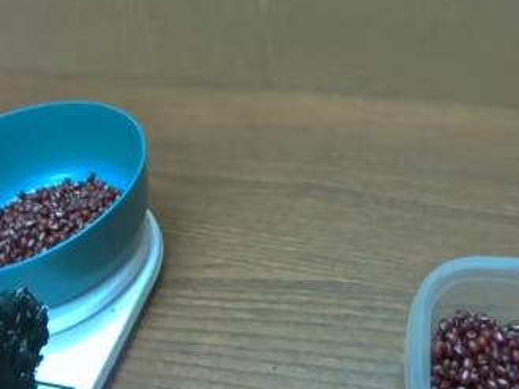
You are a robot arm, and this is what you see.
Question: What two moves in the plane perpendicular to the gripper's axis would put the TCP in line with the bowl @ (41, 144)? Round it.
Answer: The gripper should go 20cm to the left and 10cm down.

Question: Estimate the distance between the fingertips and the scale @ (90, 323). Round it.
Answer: roughly 28cm

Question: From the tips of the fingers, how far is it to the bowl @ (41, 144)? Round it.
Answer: 37cm, roughly.

